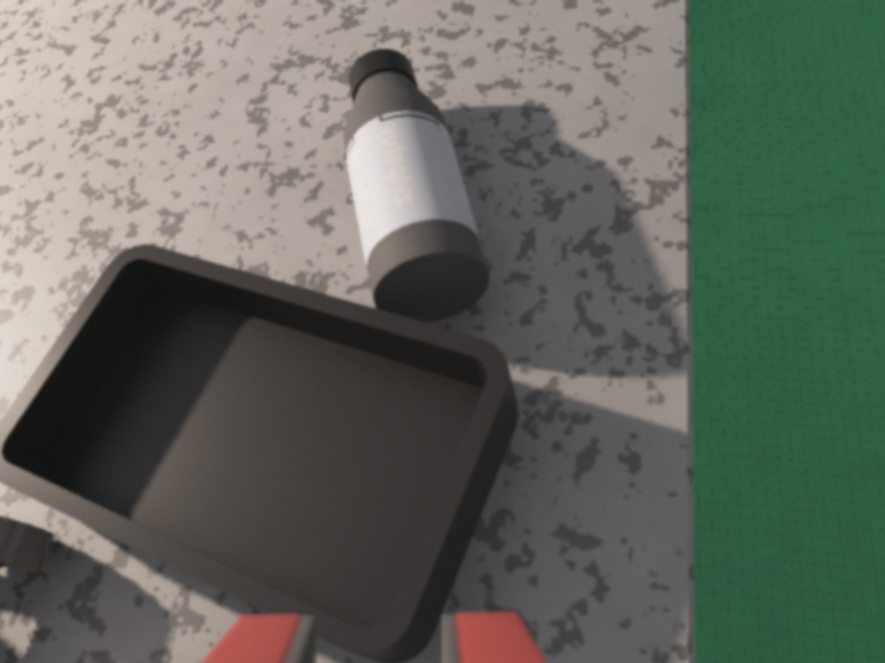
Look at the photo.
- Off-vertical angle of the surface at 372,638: 90 degrees
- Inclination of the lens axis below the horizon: 59 degrees
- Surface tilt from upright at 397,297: 0 degrees
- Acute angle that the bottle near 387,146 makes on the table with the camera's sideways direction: 78 degrees
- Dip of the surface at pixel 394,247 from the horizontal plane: 21 degrees
